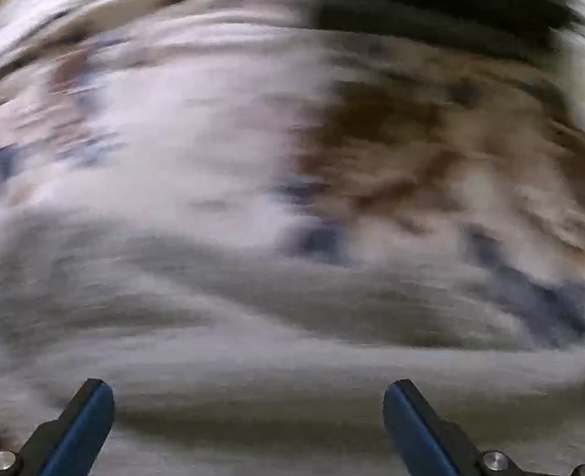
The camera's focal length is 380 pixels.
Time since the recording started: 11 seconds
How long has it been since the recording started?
It has been 11 seconds since the recording started.
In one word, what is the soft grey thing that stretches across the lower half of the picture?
Cloth
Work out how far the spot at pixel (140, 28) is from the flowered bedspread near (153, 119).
20.2 cm
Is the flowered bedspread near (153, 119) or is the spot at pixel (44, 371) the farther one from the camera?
the flowered bedspread near (153, 119)
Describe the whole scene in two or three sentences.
A blurry view from a gripper shows a plain grey cloth lying in soft folds in front of a pale fabric patterned in brown and dark blue. Two dark gripper fingers reach in from the bottom edge, and something dark sits along the top.
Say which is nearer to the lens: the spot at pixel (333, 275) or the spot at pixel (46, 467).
the spot at pixel (46, 467)
